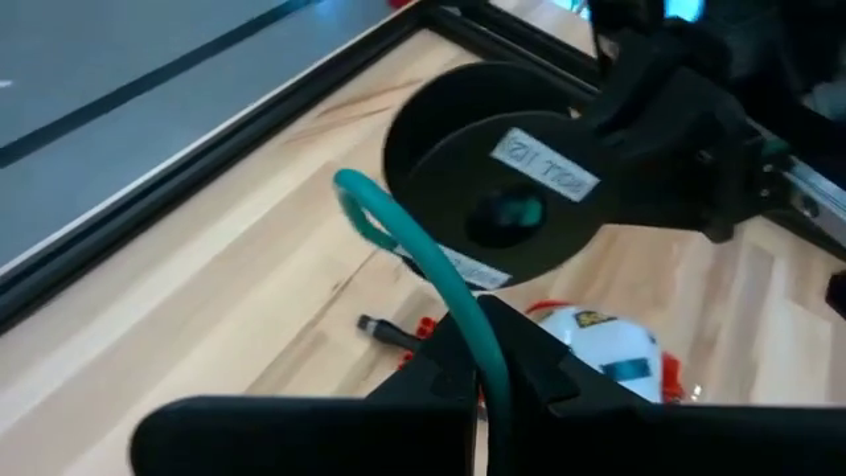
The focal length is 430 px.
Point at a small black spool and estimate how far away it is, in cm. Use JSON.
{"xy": [497, 213], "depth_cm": 12.4}
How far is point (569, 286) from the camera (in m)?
0.35
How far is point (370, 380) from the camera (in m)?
0.28
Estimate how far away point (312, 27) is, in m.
1.76
